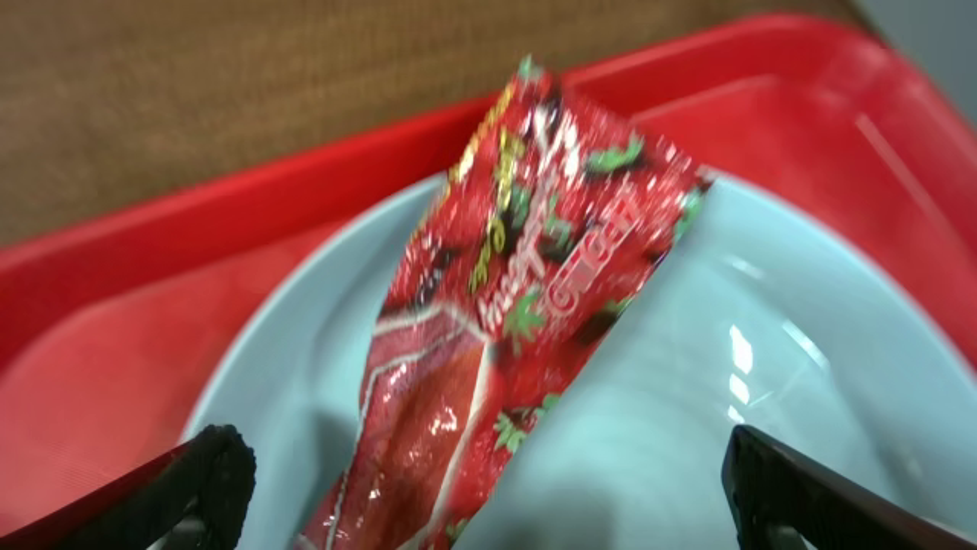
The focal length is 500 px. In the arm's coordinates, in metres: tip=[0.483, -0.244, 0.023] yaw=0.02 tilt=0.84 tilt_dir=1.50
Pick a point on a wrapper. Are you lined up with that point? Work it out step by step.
Wrapper: pixel (561, 213)
Where the gripper would land, going straight down: (479, 453)
Offset right in the picture: about 0.017 m
Offset up in the picture: about 0.052 m
Picture right, in the arm's axes = (cos(yaw), sin(yaw)) = (cos(0.02), sin(0.02)) = (1.000, 0.020)
Picture up, in the arm's axes = (-sin(yaw), cos(yaw)) = (-0.020, 1.000)
Move = offset right * picture right + offset up * picture up = 0.017 * (1.000, 0.020) + 0.052 * (-0.020, 1.000) = (0.016, 0.052) m
Goal = tip + move = (0.483, -0.244) + (0.016, 0.052) = (0.499, -0.192) m
Distance to move = sqrt(0.016^2 + 0.052^2) = 0.054 m
Lined up (within 0.02 m)? 0.054 >= 0.02, so no
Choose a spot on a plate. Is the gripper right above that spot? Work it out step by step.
Plate: pixel (771, 336)
Where the gripper would land, going straight down: (479, 453)
Offset right in the picture: about 0.080 m
Offset up in the picture: about 0.031 m
Picture right, in the arm's axes = (cos(yaw), sin(yaw)) = (cos(0.02), sin(0.02)) = (1.000, 0.020)
Picture up, in the arm's axes = (-sin(yaw), cos(yaw)) = (-0.020, 1.000)
Move = offset right * picture right + offset up * picture up = 0.080 * (1.000, 0.020) + 0.031 * (-0.020, 1.000) = (0.079, 0.033) m
Goal = tip + move = (0.483, -0.244) + (0.079, 0.033) = (0.562, -0.211) m
Distance to move = sqrt(0.079^2 + 0.033^2) = 0.086 m
Lined up (within 0.02 m)? 0.086 >= 0.02, so no
